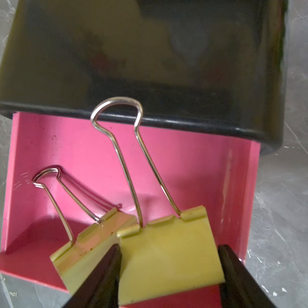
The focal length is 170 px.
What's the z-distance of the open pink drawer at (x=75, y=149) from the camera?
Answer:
About 15.6 cm.
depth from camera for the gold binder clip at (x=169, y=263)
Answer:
Around 8.0 cm.
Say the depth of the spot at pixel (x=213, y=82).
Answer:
Maybe 8.9 cm.
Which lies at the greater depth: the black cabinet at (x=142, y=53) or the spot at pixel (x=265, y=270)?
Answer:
The spot at pixel (x=265, y=270), it's more distant.
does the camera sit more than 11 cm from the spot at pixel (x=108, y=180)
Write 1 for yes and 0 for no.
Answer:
1
